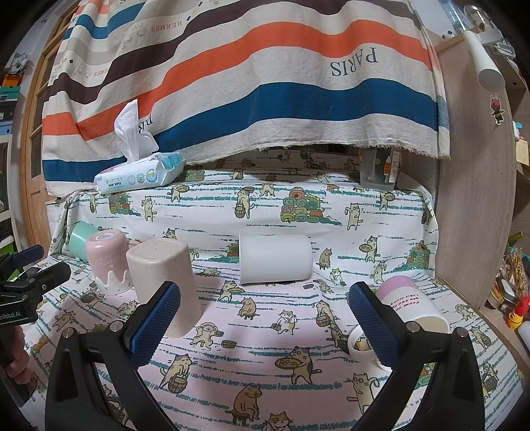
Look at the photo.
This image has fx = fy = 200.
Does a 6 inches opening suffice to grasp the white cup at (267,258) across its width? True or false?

True

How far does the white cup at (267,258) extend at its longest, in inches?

4.3 inches

